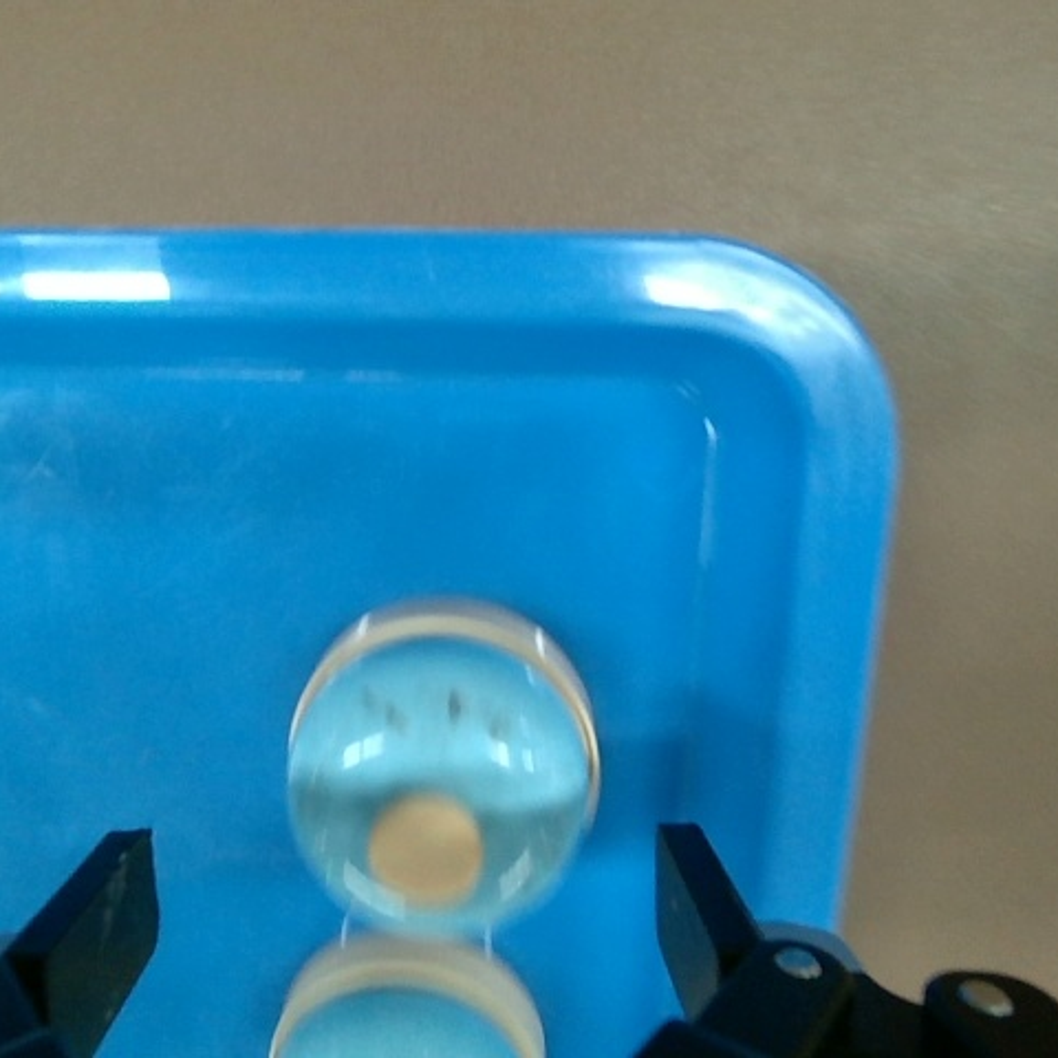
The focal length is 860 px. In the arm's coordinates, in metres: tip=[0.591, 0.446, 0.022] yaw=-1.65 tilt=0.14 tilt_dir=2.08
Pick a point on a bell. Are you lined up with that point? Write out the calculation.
Bell: at (444, 761)
Going straight down, the gripper lands at: (405, 842)
Gap right in the image ≈ 0.010 m
Gap up in the image ≈ 0.023 m
Image right, in the arm's axes = (cos(yaw), sin(yaw)) = (cos(-1.65), sin(-1.65)) = (-0.079, -0.997)
Image up, in the arm's axes = (-sin(yaw), cos(yaw)) = (0.997, -0.079)
Move = gap right · image right + gap up · image up = 0.010 · (-0.079, -0.997) + 0.023 · (0.997, -0.079) = (0.022, -0.012) m
Target = tip + move = (0.591, 0.446) + (0.022, -0.012) = (0.613, 0.434) m
Distance to move = √(0.022² + (-0.012)²) = 0.025 m
Lined up (within 0.02 m)? 0.025 ≥ 0.02, so no
